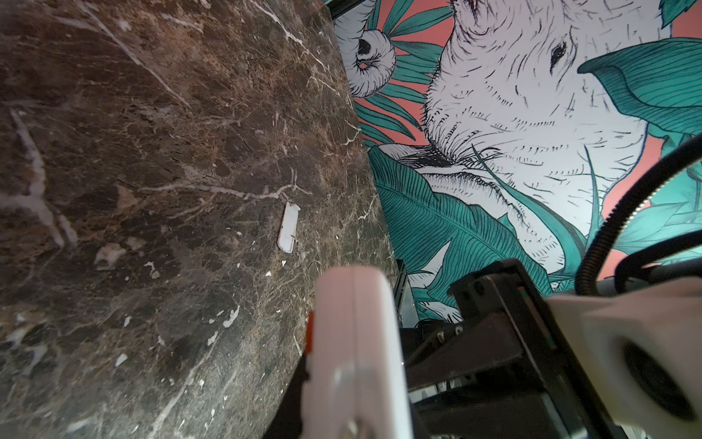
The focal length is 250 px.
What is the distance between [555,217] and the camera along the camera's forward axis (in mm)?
639

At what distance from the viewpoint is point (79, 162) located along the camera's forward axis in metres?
0.148

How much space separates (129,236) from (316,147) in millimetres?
304

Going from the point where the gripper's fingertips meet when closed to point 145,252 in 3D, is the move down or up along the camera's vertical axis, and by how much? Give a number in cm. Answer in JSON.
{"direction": "up", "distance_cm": 2.4}

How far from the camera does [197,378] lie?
0.185 meters

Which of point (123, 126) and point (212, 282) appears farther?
point (212, 282)

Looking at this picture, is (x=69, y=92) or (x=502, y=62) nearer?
(x=69, y=92)

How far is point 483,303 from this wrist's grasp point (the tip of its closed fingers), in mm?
92

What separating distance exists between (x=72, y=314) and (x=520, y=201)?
817 millimetres

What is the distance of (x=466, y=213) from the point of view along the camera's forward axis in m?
0.713

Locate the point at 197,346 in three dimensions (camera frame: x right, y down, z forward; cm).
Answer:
(-11.2, 9.7, 18.9)

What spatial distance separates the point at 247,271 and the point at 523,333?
0.731 ft

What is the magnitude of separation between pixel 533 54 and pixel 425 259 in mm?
564

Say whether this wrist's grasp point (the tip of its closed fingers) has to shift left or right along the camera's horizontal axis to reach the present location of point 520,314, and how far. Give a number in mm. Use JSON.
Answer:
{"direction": "right", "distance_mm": 92}

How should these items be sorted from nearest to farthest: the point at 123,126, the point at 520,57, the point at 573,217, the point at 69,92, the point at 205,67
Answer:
the point at 69,92, the point at 123,126, the point at 205,67, the point at 520,57, the point at 573,217

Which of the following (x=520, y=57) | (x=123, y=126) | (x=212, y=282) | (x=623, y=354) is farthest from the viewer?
(x=520, y=57)

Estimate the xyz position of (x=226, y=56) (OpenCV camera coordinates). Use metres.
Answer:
(-0.131, -0.162, 0.276)

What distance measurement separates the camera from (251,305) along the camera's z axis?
0.791 ft

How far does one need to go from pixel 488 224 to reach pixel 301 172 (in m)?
0.587

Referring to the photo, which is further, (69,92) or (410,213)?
(410,213)

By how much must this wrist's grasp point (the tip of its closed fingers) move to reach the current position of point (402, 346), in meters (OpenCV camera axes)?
(0.122, 0.210, 0.413)

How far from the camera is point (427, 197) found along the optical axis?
0.741 meters

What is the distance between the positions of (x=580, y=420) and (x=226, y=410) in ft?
0.749

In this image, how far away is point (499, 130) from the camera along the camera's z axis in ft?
2.084

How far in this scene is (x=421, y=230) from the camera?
2.530 feet

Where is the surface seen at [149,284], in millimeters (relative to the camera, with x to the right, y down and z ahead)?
(-133, 47, 169)

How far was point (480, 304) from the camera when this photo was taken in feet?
0.466
